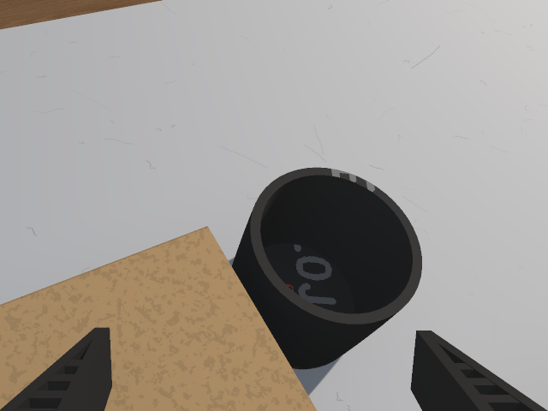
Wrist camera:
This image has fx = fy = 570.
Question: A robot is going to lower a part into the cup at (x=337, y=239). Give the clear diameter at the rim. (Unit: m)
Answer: ~0.05 m

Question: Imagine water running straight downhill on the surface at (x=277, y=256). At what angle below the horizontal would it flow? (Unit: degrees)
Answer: ~0 deg

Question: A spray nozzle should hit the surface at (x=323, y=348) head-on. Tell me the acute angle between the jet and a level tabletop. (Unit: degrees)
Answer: ~2 deg

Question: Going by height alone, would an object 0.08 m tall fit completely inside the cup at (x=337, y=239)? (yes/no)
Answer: no

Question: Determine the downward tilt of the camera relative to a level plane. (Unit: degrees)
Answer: ~53 deg

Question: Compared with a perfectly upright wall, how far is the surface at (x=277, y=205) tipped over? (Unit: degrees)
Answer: ~1 deg

